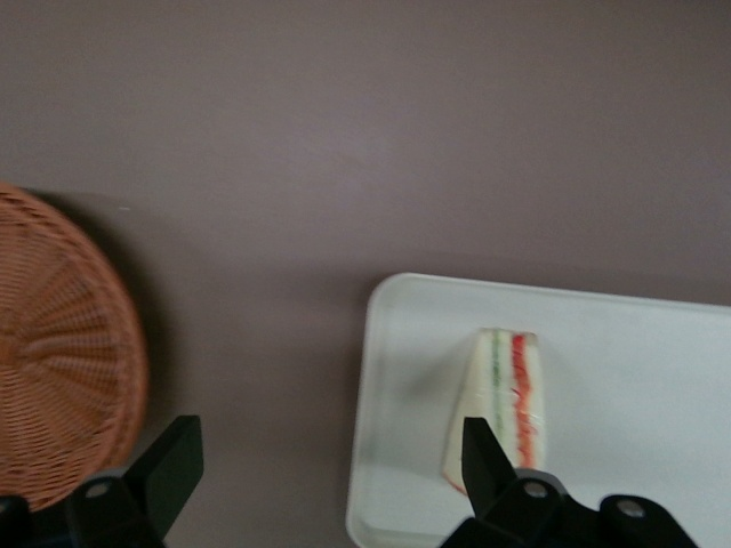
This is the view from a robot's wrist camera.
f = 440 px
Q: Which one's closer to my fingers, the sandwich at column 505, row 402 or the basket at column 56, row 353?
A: The sandwich
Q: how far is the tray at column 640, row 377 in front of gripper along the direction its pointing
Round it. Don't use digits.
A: Eight inches
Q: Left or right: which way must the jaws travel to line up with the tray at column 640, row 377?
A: Right
